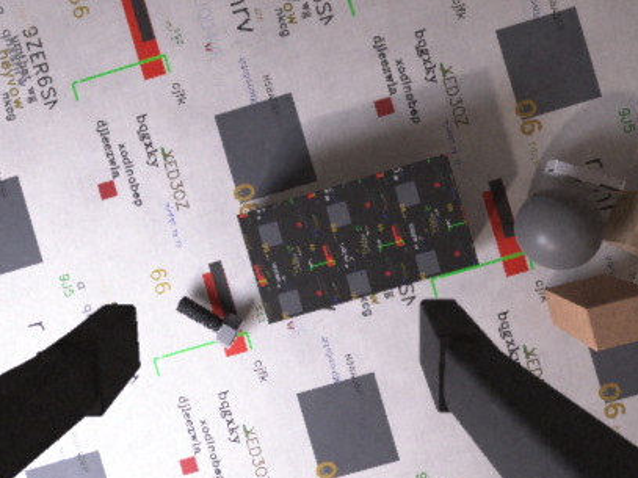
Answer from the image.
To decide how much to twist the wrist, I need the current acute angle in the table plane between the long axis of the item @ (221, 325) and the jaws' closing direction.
31 deg

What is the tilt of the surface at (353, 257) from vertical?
90 deg

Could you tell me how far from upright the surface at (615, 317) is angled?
90 deg

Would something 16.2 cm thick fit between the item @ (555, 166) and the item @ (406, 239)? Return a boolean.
false

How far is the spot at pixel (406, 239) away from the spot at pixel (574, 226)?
12.4 cm

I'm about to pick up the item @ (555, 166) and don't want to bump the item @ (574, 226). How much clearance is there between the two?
1.3 cm

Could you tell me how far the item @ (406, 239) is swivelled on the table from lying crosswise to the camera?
16 deg

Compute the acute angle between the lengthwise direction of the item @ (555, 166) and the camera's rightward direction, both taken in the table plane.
18 deg

